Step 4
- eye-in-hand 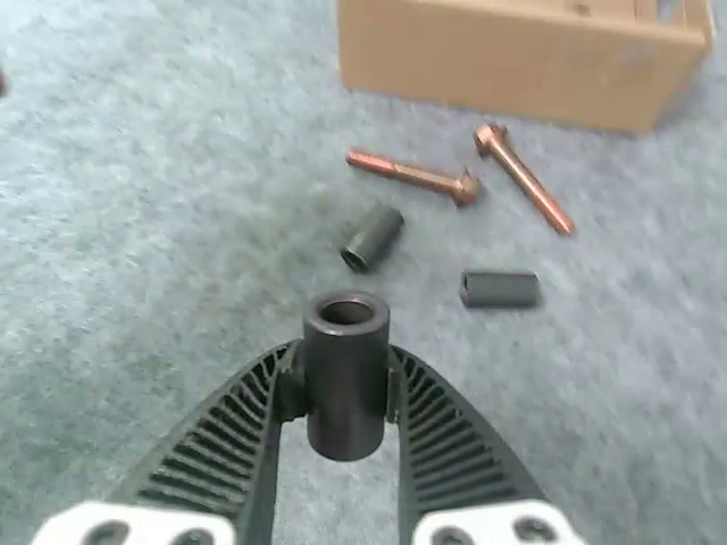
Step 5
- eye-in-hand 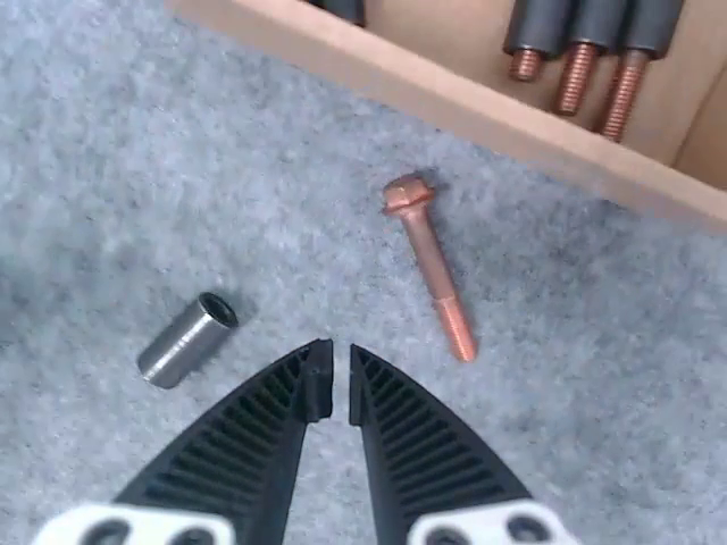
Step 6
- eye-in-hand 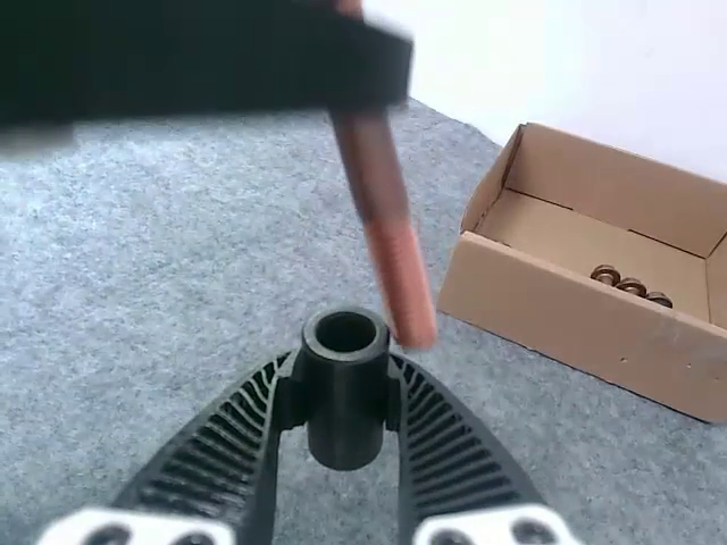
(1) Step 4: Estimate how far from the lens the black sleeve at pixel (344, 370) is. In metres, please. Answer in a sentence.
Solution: The distance between the camera and the black sleeve at pixel (344, 370) comes out to 0.111 m.
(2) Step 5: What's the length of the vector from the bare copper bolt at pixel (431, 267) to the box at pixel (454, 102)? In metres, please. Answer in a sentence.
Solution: A straight line from the bare copper bolt at pixel (431, 267) to the box at pixel (454, 102) would be 0.077 m long.
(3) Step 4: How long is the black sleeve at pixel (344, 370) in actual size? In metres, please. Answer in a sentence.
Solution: The length of the black sleeve at pixel (344, 370) is about 0.042 m.
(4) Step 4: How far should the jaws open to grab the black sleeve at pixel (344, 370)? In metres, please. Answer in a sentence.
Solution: The width of the black sleeve at pixel (344, 370) is 0.019 m.
